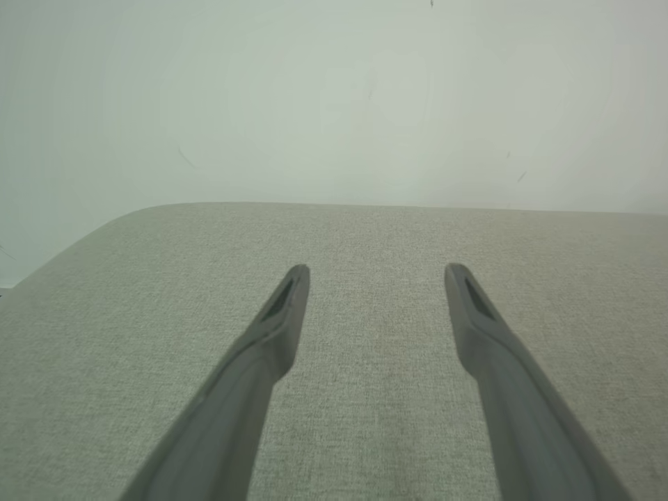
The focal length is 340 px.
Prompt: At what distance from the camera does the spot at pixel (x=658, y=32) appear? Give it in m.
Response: Around 0.448 m.

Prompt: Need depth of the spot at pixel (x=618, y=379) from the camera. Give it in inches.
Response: The depth is 7.4 in.

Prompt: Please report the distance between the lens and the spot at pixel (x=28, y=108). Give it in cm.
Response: Estimated at 60.7 cm.

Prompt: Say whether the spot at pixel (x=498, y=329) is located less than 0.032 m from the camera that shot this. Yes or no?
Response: no

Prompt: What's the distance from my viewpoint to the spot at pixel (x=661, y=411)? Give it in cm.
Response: 16.9 cm or so.

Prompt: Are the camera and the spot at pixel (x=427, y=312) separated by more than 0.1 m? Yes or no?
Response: yes

